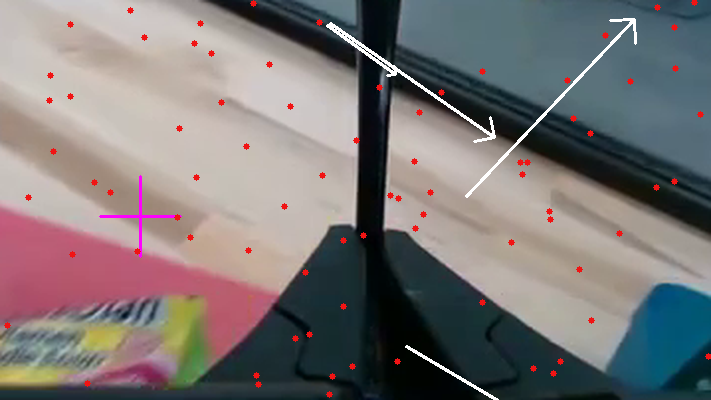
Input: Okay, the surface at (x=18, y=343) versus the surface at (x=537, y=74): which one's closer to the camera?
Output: surface at (x=18, y=343)
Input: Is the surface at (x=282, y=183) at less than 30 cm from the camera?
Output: no
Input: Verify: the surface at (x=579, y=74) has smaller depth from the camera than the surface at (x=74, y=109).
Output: no
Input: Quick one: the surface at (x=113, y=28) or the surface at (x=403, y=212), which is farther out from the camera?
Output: surface at (x=113, y=28)
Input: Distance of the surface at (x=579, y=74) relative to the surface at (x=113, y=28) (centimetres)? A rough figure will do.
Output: 207
